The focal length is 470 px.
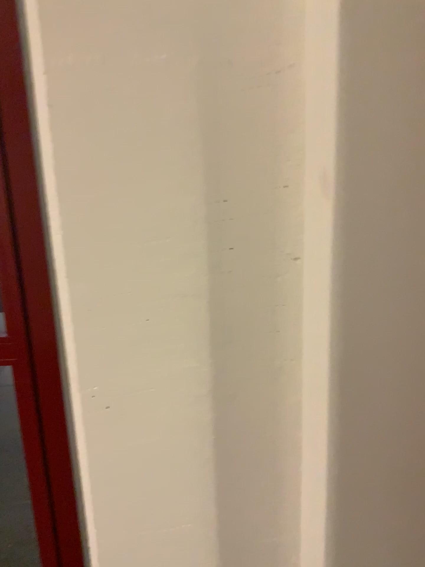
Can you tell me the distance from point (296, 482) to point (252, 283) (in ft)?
1.33

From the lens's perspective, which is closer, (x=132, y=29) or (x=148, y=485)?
(x=132, y=29)

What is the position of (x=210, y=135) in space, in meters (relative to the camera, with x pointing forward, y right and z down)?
(0.72, 0.00, -0.22)

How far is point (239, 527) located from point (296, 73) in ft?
2.67

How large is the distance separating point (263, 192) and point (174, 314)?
0.25 meters

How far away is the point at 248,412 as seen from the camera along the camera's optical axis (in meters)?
0.85

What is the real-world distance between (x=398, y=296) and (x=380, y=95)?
30cm

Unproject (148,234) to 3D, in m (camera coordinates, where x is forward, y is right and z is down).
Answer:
(0.74, -0.10, -0.07)

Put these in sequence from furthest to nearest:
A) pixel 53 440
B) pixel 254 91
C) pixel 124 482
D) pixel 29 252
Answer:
pixel 53 440, pixel 29 252, pixel 124 482, pixel 254 91

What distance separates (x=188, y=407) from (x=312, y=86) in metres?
0.56

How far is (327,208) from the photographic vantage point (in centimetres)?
72

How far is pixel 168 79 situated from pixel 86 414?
0.56m

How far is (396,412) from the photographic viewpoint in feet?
2.55

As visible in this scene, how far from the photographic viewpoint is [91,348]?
77cm

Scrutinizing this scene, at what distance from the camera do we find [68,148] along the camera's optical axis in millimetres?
697

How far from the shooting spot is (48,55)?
67 centimetres

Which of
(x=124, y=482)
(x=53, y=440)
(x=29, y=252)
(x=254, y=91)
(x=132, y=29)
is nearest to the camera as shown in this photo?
(x=132, y=29)

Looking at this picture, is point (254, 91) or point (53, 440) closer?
point (254, 91)

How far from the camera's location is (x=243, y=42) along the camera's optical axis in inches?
27.6

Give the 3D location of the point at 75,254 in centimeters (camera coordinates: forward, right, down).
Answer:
(74, -21, -4)

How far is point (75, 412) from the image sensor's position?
814 mm

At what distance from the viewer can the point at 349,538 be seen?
827mm

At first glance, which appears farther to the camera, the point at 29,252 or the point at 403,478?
the point at 29,252
